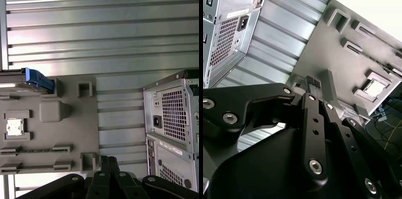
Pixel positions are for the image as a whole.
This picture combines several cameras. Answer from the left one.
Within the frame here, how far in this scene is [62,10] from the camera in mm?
372

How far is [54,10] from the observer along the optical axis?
0.371 meters

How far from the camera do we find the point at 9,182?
0.349m

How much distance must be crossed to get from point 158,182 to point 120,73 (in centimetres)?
29.1

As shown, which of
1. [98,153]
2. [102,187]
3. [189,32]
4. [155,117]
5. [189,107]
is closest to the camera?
[102,187]

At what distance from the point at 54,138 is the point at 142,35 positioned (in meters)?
0.304

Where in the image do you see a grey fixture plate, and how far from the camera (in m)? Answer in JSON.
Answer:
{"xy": [73, 132], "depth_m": 0.356}

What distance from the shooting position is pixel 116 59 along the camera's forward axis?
374 millimetres

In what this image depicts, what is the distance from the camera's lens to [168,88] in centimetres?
27.9

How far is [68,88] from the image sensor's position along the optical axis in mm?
360

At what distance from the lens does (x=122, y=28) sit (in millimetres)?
377

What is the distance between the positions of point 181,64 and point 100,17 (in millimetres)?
214

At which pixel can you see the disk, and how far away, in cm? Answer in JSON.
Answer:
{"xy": [2, 79], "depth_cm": 20.8}

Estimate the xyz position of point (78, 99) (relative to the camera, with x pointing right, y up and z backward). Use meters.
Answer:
(-0.045, 0.000, -0.360)

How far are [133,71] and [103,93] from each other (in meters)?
0.084

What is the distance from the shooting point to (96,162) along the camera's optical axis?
35.5cm

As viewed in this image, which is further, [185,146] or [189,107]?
[185,146]

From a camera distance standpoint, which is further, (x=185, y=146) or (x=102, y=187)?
(x=185, y=146)

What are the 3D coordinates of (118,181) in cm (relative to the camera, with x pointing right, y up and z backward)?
(1.2, -5.1, -10.1)
